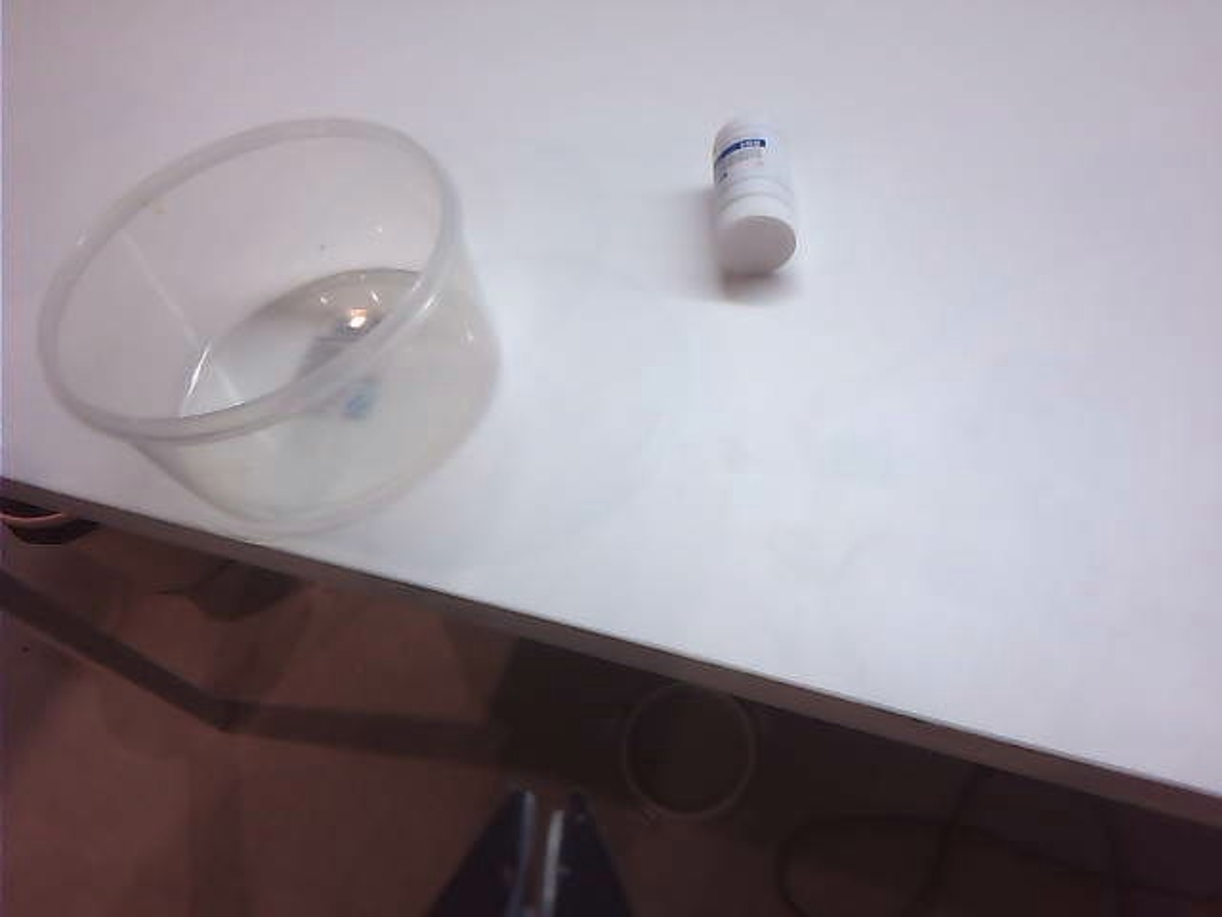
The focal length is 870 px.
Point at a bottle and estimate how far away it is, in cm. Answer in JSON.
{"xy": [753, 191], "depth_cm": 34.3}
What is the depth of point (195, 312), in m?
0.403
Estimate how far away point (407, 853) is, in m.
1.018
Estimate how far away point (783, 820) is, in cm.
96.1
